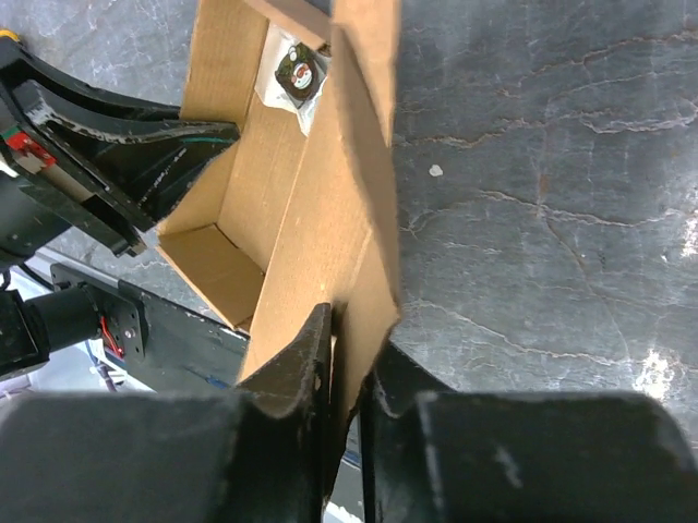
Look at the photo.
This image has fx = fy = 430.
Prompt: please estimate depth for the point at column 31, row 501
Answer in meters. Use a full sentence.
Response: The point at column 31, row 501 sits 0.029 meters from the camera.

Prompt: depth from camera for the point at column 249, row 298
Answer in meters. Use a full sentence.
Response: The point at column 249, row 298 appears at a camera distance of 0.297 meters.

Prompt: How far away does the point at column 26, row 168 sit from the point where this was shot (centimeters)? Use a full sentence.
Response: Seen from the camera, the point at column 26, row 168 lies at a depth of 17.5 centimeters.

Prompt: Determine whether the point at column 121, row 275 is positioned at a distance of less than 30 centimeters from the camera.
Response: Nope.

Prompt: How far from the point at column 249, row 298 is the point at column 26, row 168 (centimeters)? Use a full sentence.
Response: The vector from the point at column 26, row 168 to the point at column 249, row 298 has a length of 15.2 centimeters.

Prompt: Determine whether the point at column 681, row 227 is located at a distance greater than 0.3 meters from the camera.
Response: Nope.

